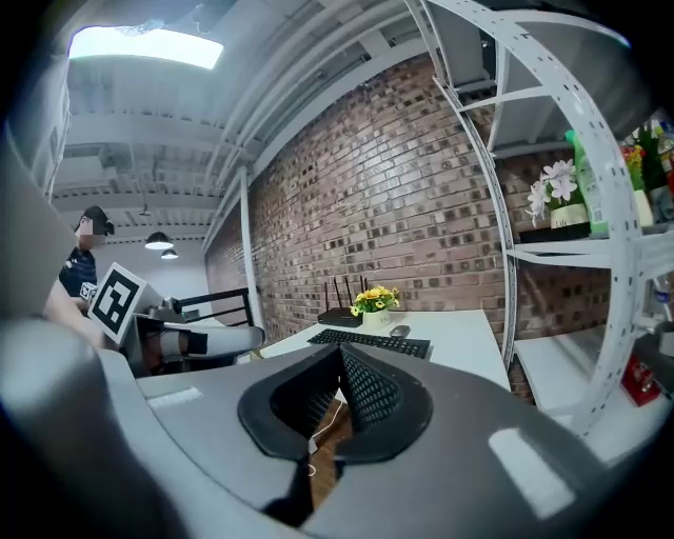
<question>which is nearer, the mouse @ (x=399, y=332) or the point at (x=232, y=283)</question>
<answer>The closer one is the mouse @ (x=399, y=332).</answer>
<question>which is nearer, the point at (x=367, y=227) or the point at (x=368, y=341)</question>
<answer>The closer one is the point at (x=368, y=341).</answer>
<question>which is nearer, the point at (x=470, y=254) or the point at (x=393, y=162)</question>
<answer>The closer one is the point at (x=470, y=254).</answer>
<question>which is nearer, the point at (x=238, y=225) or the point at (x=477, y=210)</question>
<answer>The closer one is the point at (x=477, y=210).</answer>
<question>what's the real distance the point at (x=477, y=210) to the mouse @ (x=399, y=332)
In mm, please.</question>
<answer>Roughly 628 mm in a straight line.</answer>
